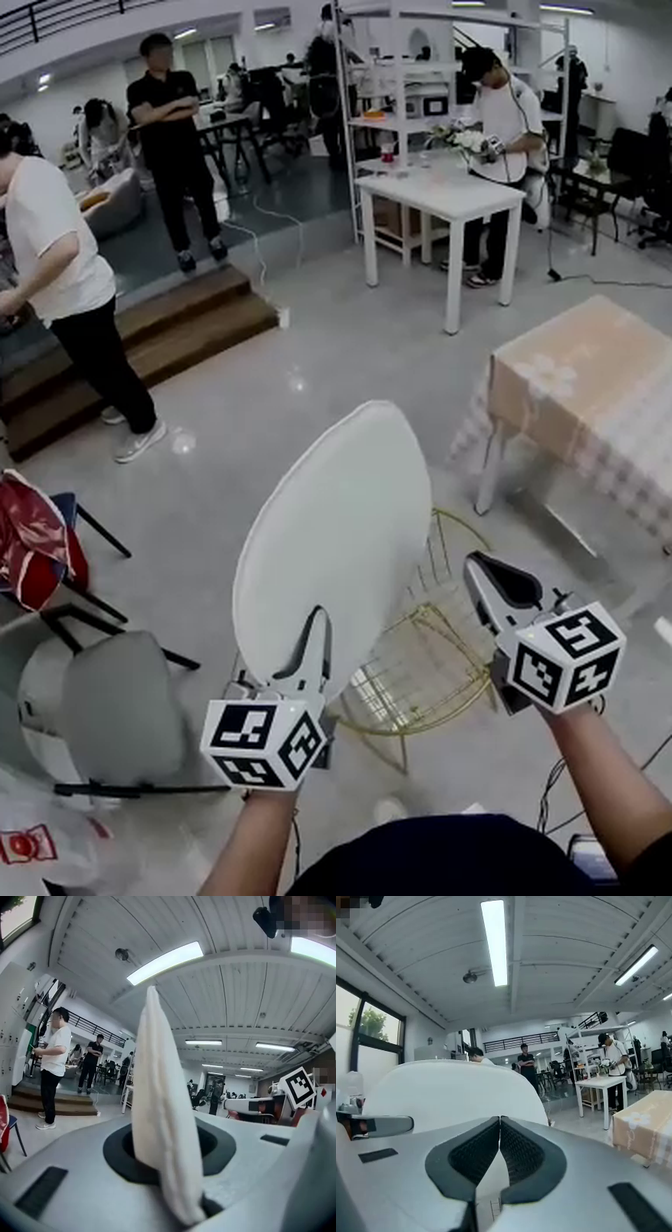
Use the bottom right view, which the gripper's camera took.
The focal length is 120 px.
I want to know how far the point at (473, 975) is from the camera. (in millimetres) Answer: 1217 mm
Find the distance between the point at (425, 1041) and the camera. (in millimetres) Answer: 1964 mm
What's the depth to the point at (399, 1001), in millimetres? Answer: 1286 mm
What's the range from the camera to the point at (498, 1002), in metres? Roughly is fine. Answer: 2.49 m
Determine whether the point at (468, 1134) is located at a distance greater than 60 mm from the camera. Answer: yes
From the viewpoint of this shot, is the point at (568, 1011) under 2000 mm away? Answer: no
